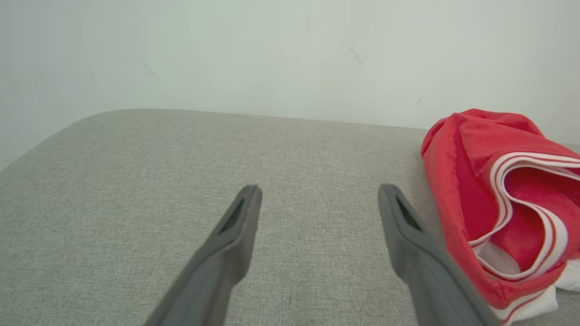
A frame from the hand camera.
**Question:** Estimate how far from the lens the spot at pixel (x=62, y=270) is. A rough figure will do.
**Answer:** 21 cm

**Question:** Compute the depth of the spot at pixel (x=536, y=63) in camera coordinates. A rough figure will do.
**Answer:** 59 cm

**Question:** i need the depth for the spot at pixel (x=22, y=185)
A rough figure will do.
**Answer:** 30 cm

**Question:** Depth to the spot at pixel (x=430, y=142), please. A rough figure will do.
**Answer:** 31 cm

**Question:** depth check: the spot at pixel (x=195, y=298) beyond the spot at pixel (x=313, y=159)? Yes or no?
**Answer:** no

